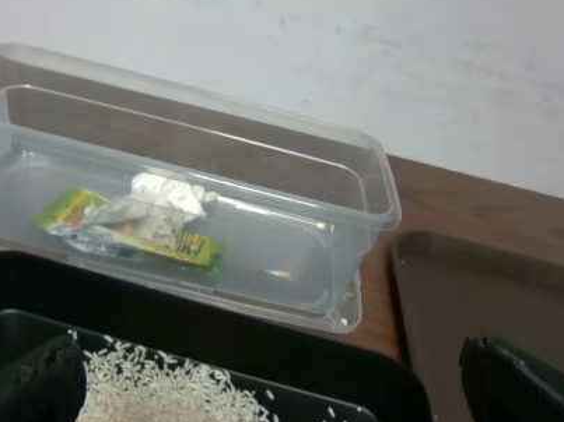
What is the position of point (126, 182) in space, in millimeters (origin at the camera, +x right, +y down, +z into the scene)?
(-95, -18, 276)

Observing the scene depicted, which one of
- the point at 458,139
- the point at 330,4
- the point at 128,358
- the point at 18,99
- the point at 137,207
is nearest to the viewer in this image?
the point at 128,358

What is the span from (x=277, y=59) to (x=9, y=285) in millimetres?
411

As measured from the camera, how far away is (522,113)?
0.587 metres

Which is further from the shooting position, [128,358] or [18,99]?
[18,99]

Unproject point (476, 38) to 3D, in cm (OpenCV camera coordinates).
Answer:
(23.2, -20.7, 54.1)

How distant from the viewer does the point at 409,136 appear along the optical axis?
2.008ft

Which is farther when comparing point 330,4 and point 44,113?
point 330,4

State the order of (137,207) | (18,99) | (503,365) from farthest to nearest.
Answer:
1. (18,99)
2. (137,207)
3. (503,365)

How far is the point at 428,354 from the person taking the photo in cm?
33.7

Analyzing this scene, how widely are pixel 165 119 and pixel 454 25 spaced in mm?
367

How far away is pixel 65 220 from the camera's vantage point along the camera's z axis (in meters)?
0.306

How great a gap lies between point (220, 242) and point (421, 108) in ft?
1.294

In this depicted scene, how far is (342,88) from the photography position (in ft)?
1.908

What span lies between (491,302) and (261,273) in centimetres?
22.1

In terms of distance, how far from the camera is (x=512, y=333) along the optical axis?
38.0 centimetres

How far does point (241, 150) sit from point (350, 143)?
9.3 centimetres

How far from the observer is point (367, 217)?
0.279 meters

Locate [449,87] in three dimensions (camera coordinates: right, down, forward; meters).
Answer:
(0.212, -0.157, 0.573)

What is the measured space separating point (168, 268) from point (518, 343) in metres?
0.283

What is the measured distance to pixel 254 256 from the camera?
309 mm

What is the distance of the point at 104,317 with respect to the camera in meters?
0.279

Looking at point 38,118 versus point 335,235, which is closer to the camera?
point 335,235
